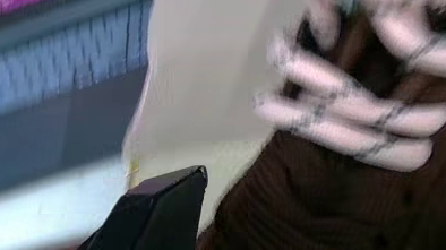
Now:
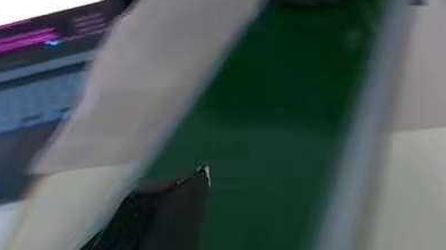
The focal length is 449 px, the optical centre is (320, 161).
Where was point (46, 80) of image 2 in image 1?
[87, 27]
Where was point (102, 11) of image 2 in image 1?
out of view
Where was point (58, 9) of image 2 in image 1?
out of view
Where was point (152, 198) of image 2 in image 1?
on the gripper
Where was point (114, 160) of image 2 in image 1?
[209, 139]
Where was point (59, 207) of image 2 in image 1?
hidden
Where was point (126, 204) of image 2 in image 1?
on the gripper
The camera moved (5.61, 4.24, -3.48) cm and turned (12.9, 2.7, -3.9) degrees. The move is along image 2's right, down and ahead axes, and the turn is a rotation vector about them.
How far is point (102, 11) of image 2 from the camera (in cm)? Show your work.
Same point in image 1: out of view, so can't triangulate
Depth by eye ≈ 51.1 cm
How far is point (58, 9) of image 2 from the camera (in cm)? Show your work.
Same point in image 1: out of view, so can't triangulate
Depth by eye ≈ 50.5 cm
